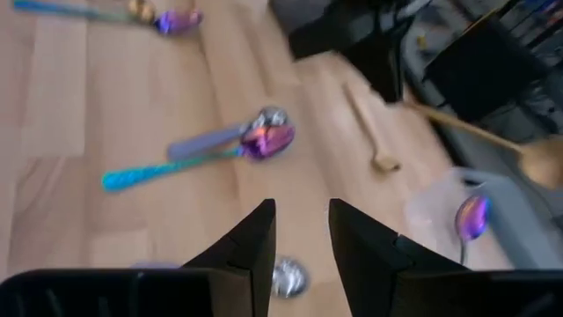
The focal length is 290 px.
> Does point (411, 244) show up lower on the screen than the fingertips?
yes
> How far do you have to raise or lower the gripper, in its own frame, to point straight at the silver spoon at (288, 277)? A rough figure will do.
6 in down
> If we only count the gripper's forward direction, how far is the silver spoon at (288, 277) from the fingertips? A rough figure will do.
approx. 5 in
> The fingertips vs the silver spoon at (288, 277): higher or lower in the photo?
higher
